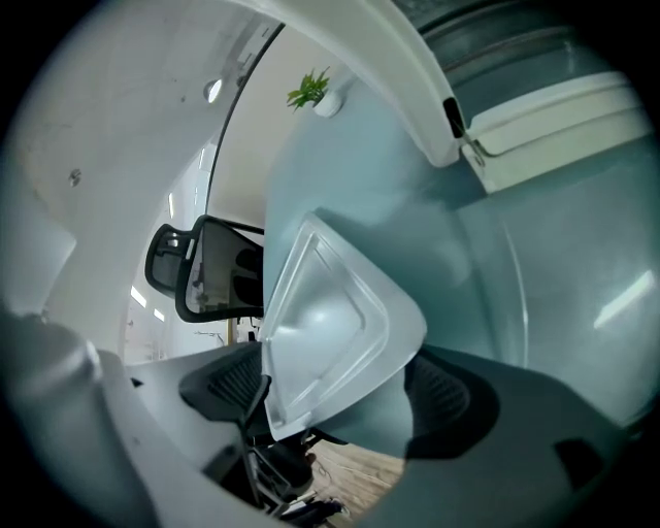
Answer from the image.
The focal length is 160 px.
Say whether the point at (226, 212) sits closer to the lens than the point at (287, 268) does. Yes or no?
no
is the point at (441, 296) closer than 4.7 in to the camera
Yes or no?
yes
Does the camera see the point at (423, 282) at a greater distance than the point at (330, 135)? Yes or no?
no
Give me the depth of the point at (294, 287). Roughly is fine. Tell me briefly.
The point at (294, 287) sits about 10 in away.
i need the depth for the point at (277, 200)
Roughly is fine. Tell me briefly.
Roughly 16 in.
